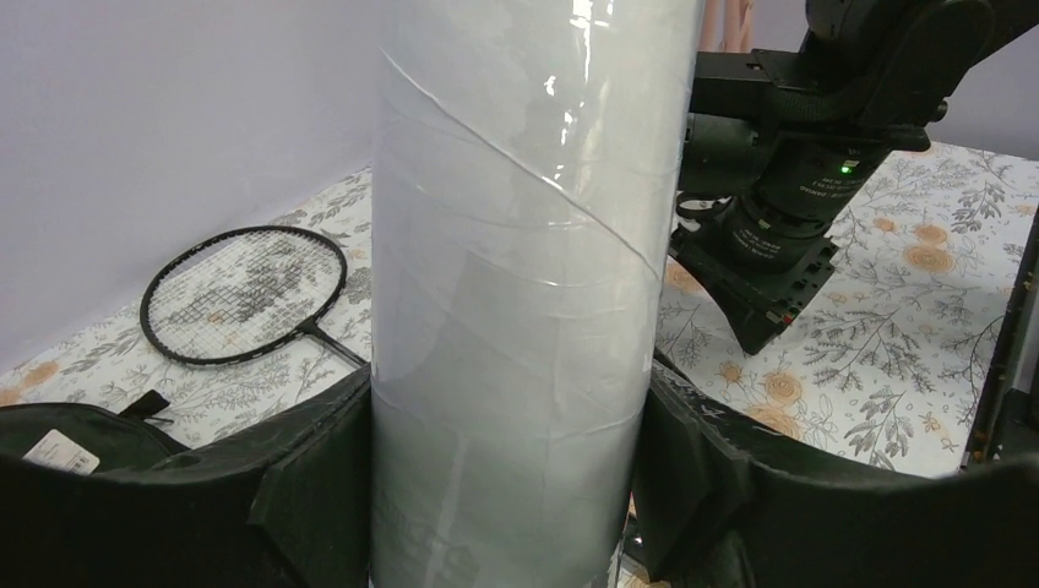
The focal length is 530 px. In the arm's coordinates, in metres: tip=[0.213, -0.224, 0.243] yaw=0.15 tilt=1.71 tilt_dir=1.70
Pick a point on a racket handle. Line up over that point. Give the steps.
Racket handle: at (308, 327)
Where the gripper would land: below the image
Error right in the image ~ -0.228 m
Error up in the image ~ 0.256 m
Image right, in the arm's axes = (cos(yaw), sin(yaw)) = (cos(0.15), sin(0.15)) = (0.989, 0.149)
Image up, in the arm's axes = (-sin(yaw), cos(yaw)) = (-0.149, 0.989)
Move = error right * image right + error up * image up = -0.228 * (0.989, 0.149) + 0.256 * (-0.149, 0.989) = (-0.264, 0.219) m
Goal = tip + move = (0.213, -0.224) + (-0.264, 0.219) = (-0.051, -0.005) m
Distance to move = sqrt((-0.264)**2 + 0.219**2) = 0.343 m
Lined up to begin with (within 0.02 m)? 0.343 >= 0.02, so no
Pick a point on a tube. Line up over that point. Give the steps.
Tube: at (536, 88)
Where the gripper would land: below the image
Error right in the image ~ 0.013 m
Error up in the image ~ -0.021 m, after correcting for the viewing angle (in raw pixels, the point is above the landing spot)
Image right, in the arm's axes = (cos(yaw), sin(yaw)) = (cos(0.15), sin(0.15)) = (0.989, 0.149)
Image up, in the arm's axes = (-sin(yaw), cos(yaw)) = (-0.149, 0.989)
Move = error right * image right + error up * image up = 0.013 * (0.989, 0.149) + (-0.021) * (-0.149, 0.989) = (0.016, -0.019) m
Goal = tip + move = (0.213, -0.224) + (0.016, -0.019) = (0.229, -0.243) m
Distance to move = sqrt(0.016**2 + (-0.019)**2) = 0.025 m
Lined up to begin with (within 0.02 m)? 0.025 >= 0.02, so no
